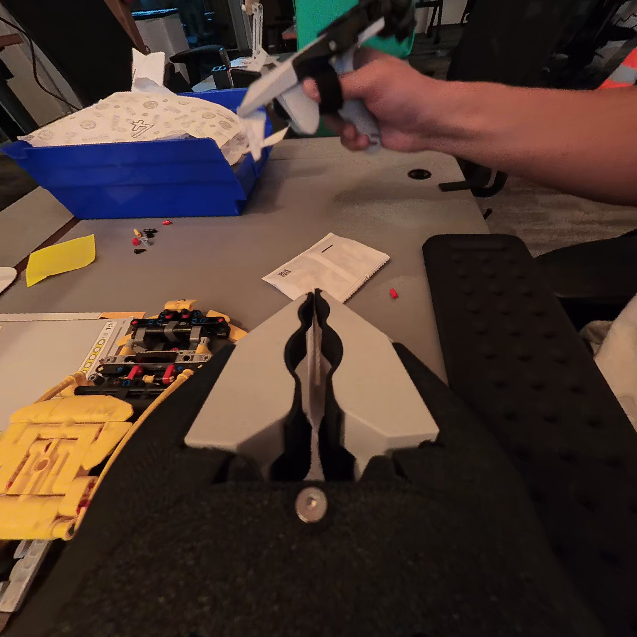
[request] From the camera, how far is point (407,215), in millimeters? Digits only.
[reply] 349
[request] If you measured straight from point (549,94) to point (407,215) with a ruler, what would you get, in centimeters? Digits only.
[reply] 15.9
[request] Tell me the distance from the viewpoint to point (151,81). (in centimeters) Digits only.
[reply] 41.4
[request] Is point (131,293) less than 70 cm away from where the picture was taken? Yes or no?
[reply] Yes.
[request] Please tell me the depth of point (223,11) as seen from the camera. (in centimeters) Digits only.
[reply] 471.9
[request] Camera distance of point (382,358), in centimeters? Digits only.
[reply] 8.9
